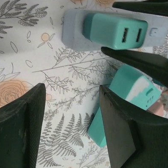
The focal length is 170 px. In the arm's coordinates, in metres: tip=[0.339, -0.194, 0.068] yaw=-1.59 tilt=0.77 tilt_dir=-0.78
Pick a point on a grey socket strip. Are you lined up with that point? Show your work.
Grey socket strip: at (74, 32)
Spot straight below the gripper: (45, 68)
Offset right in the image ≈ 0.018 m
Offset up in the image ≈ 0.044 m
Image right, in the arm's axes = (cos(yaw), sin(yaw)) = (cos(-1.59), sin(-1.59)) = (-0.019, -1.000)
Image up, in the arm's axes = (-sin(yaw), cos(yaw)) = (1.000, -0.019)
Move = offset right · image right + offset up · image up = 0.018 · (-0.019, -1.000) + 0.044 · (1.000, -0.019) = (0.044, -0.019) m
Target = tip + move = (0.339, -0.194) + (0.044, -0.019) = (0.383, -0.213) m
Distance to move = √(0.044² + (-0.019)²) = 0.048 m
Lined up (within 0.02 m)? 0.048 ≥ 0.02, so no
